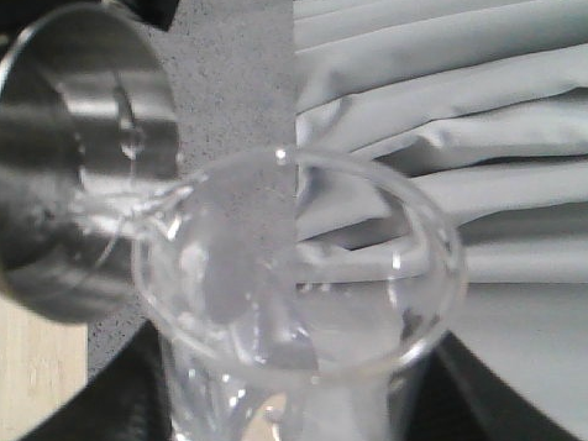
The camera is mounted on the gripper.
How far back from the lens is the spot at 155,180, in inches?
4.3
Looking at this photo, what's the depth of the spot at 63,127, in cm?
10.0
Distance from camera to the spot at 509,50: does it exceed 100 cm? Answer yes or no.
No.
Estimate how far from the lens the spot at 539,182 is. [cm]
49.4
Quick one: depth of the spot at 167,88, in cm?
10.5
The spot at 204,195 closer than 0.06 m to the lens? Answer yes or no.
No.
